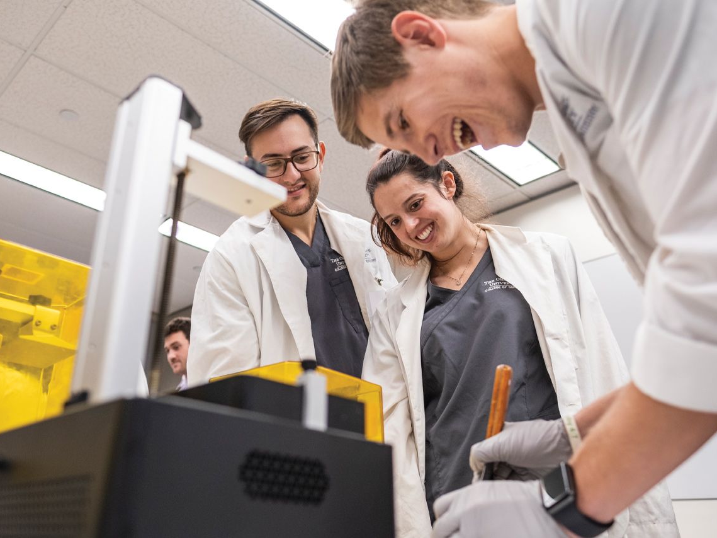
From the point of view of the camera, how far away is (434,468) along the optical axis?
1.37 metres

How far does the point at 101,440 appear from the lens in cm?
46

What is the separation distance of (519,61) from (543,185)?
302 cm

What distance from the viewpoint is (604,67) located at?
1.97 ft

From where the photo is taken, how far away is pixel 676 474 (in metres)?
2.88

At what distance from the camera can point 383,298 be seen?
1.68 m

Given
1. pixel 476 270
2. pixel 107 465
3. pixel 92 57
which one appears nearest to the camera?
pixel 107 465

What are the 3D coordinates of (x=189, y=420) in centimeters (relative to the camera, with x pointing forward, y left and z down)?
(49, 13, 12)

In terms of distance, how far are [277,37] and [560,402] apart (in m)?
1.92

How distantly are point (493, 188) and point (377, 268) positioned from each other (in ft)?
6.87

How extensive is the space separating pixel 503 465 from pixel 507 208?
128 inches

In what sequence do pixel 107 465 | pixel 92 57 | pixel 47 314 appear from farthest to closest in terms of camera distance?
1. pixel 92 57
2. pixel 47 314
3. pixel 107 465

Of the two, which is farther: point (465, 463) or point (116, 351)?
point (465, 463)

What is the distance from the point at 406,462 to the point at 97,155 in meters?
2.63

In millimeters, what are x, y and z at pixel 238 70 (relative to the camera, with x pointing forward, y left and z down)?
(2711, 528, -872)

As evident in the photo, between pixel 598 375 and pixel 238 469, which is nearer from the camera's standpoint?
pixel 238 469

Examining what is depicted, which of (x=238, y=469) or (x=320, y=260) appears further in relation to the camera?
(x=320, y=260)

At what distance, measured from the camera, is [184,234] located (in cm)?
414

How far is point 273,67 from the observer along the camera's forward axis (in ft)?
8.89

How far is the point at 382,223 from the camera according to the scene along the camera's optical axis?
5.70 ft

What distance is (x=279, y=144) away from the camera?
174 centimetres

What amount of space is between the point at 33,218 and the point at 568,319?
3557 mm

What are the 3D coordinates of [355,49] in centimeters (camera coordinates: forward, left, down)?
(91, 0, -32)
